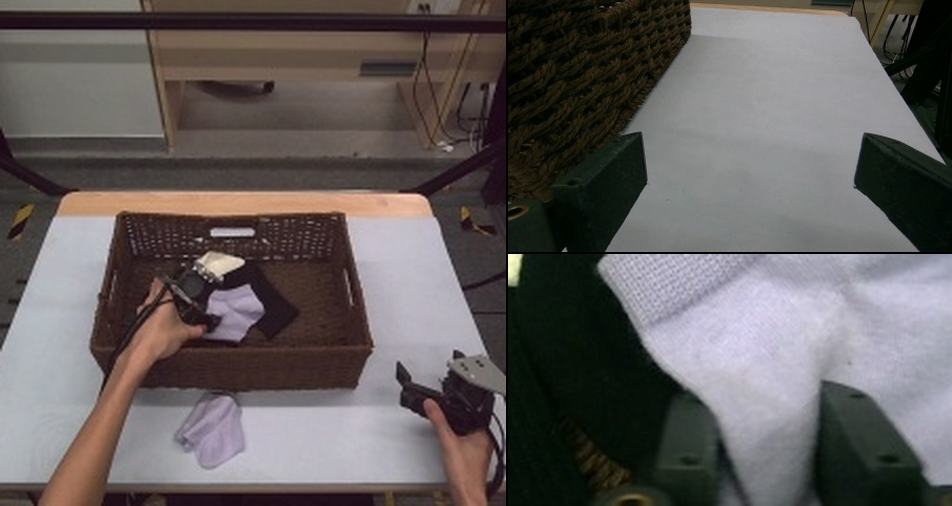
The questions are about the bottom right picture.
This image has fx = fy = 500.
spatial distance the pale lilac ankle sock at x=870, y=317 to the spot at pixel x=839, y=375	0.5 inches
the pale lilac ankle sock at x=870, y=317 observed depth	3.7 inches
the spot at pixel x=694, y=398 z distance from camera	3.5 inches
measured distance the spot at pixel x=851, y=380 to the spot at pixel x=550, y=424	2.6 inches
depth to the spot at pixel x=615, y=347	4.3 inches
straight-line distance the spot at pixel x=694, y=398 to the spot at pixel x=904, y=331	1.6 inches
spatial distance the spot at pixel x=606, y=460 to the spot at pixel x=615, y=347	1.1 inches
the spot at pixel x=851, y=380 z-depth	3.7 inches
